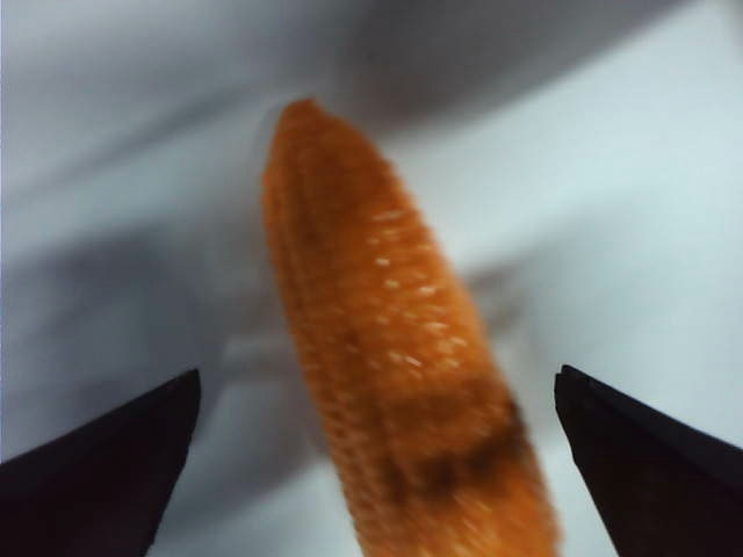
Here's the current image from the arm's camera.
* **gap fingertips the corn:** 1.1 inches
